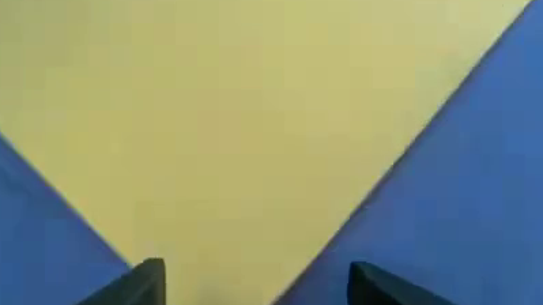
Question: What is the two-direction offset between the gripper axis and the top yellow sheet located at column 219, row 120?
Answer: 0.4 inches left and 1.2 inches up

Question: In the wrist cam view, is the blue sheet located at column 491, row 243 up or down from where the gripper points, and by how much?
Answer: 0.3 inches up

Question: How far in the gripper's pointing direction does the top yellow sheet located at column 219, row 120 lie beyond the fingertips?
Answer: 1.8 inches

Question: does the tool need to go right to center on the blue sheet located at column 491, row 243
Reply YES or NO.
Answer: YES

